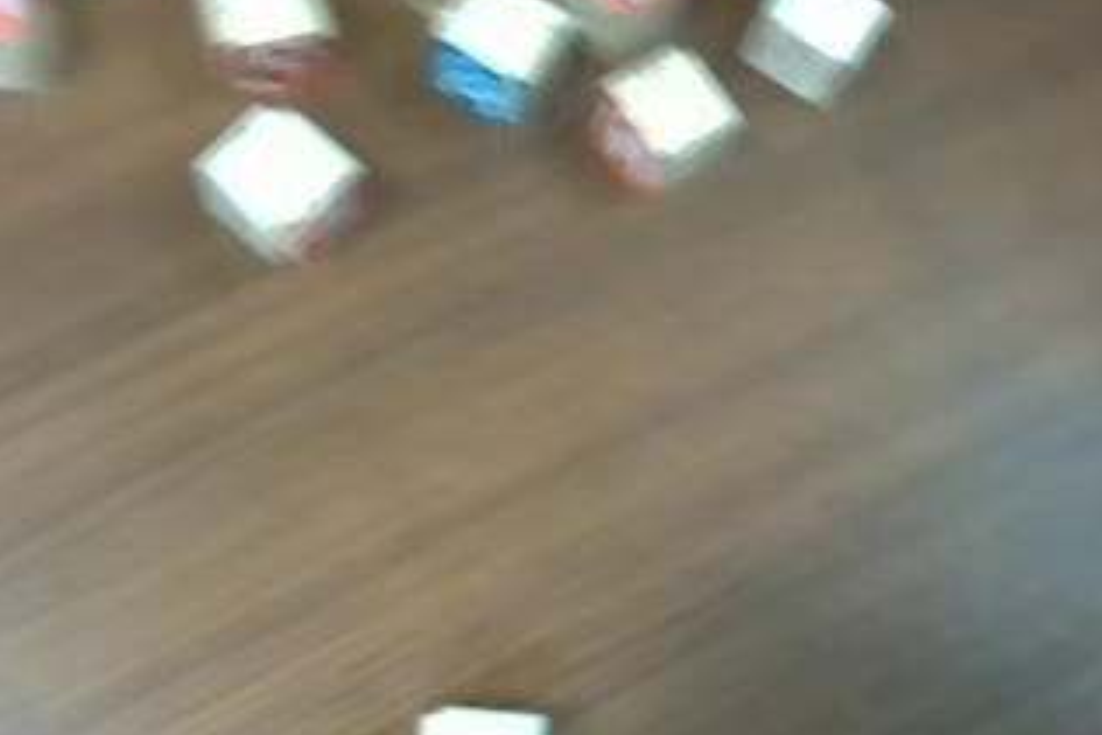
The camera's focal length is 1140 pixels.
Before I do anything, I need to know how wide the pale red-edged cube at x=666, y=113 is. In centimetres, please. 4.4 cm.
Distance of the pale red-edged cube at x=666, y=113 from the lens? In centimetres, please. 36.3 cm.
